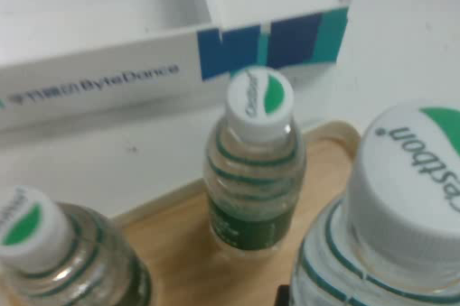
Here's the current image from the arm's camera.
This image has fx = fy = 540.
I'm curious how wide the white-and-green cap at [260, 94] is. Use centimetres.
3.1 centimeters
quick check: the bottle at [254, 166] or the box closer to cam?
the bottle
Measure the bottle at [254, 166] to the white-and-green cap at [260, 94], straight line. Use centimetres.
4.0 centimeters
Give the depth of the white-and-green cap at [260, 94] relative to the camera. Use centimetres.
25.0 centimeters
